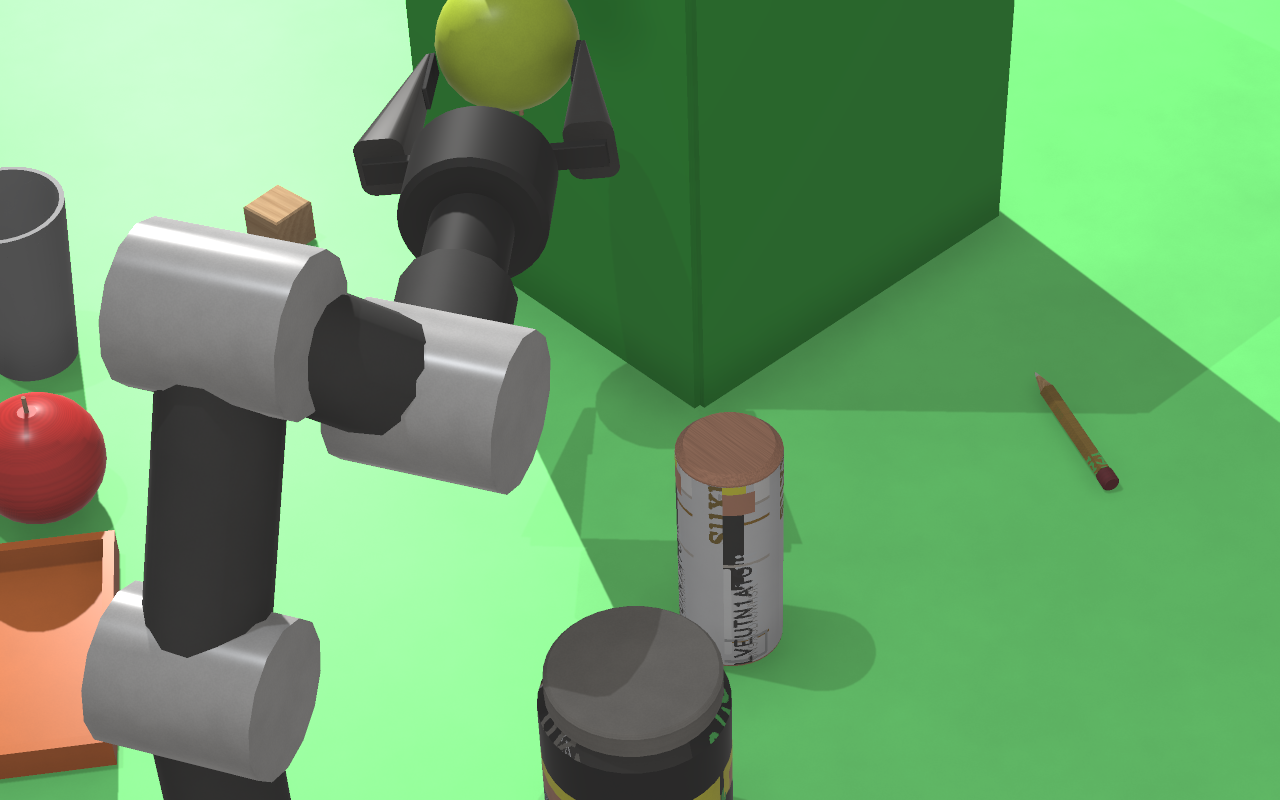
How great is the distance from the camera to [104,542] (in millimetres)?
1408

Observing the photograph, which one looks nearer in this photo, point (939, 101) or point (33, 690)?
point (33, 690)

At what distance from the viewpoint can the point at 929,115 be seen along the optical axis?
59.72 inches

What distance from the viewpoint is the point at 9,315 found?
149.6 cm

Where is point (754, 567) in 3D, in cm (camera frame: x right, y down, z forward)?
(5.6, 8.3, 130.2)

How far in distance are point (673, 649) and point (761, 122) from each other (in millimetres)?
350

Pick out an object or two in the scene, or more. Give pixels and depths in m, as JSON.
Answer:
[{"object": "pencil", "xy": [1077, 435], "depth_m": 1.459}, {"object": "jar", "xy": [635, 710], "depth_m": 1.150}]

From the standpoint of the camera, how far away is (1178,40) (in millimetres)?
1761

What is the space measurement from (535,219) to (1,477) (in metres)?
0.36

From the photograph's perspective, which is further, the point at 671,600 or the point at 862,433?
the point at 862,433

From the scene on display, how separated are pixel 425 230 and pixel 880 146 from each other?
0.36 meters

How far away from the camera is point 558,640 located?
1.18 meters

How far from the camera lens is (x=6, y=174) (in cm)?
150.9

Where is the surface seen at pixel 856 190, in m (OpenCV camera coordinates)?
(0.123, -0.119, 1.502)

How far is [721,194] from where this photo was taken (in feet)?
4.64

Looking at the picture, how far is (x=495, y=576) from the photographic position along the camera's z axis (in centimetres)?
140.4

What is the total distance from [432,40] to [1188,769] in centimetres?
59.5
